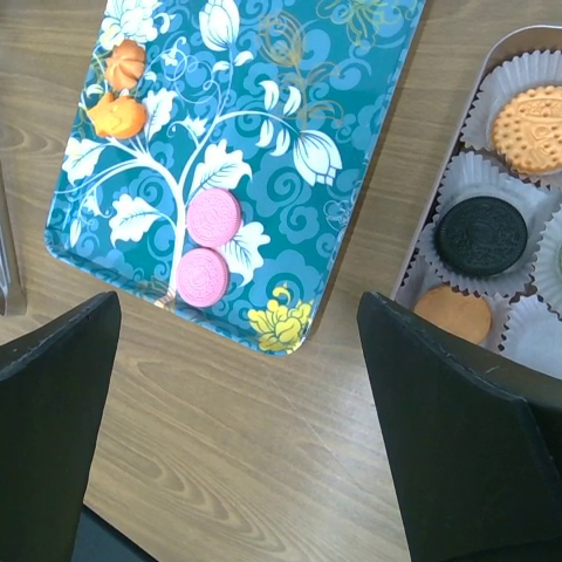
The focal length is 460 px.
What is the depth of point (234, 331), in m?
0.330
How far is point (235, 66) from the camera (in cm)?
35.3
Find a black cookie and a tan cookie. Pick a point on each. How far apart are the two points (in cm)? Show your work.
Black cookie: pixel (482, 233), depth ≈ 26.1 cm
Tan cookie: pixel (542, 131), depth ≈ 25.0 cm
Difference across the image ≈ 6.2 cm
Depth difference = 26.1 - 25.0 = 1.1 cm
Total distance = √(difference across the image² + depth difference²) = √(6.2² + 1.1²) = 6.3 cm
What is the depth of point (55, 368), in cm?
10.3
